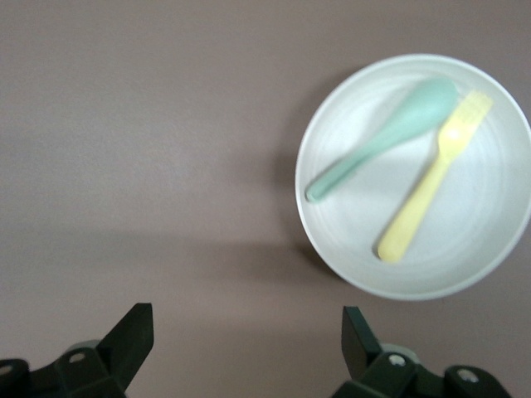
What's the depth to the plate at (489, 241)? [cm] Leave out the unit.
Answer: 28.0
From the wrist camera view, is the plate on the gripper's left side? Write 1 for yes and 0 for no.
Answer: 0
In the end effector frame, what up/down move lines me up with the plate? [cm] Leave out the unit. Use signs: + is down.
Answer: -1.8
